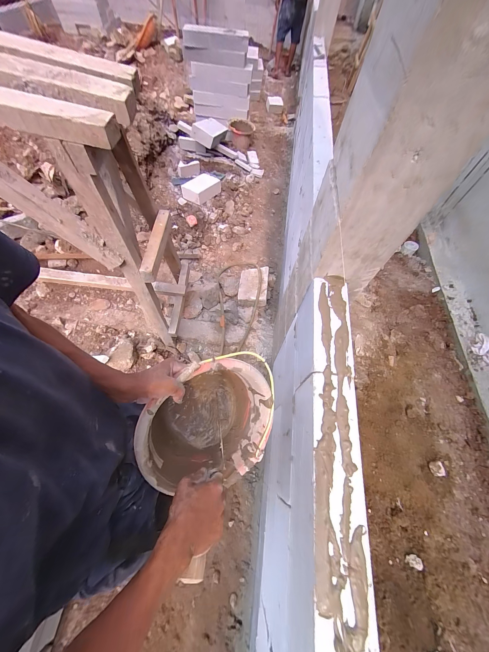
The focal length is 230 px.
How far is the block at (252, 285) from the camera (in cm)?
162.6
